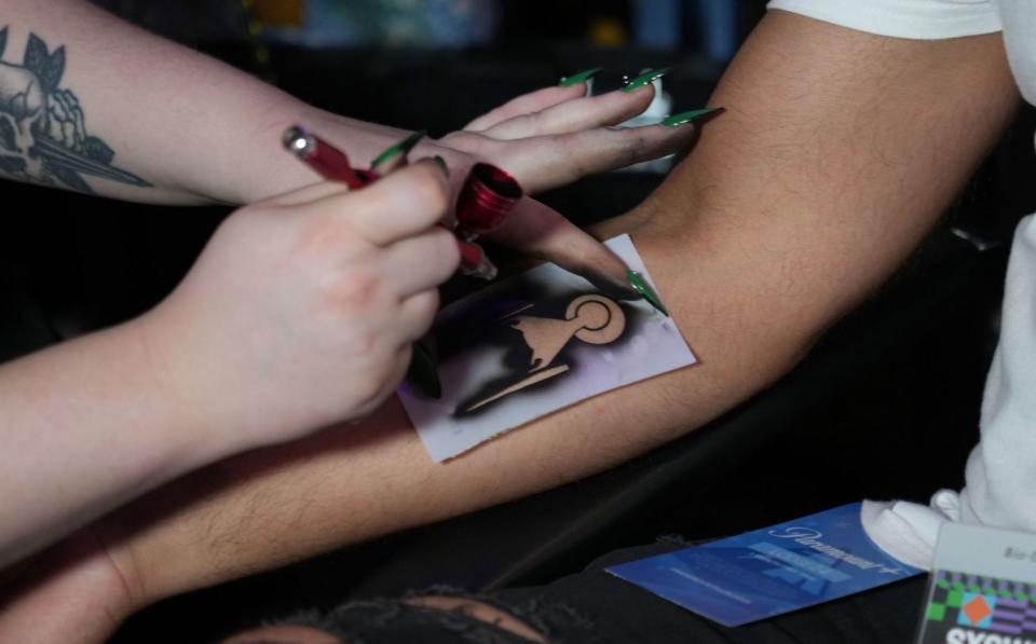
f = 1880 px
1. depth of the blue promotional card
In inches, please. Reply in plain English.
Seen from the camera, the blue promotional card lies at a depth of 30.3 inches.
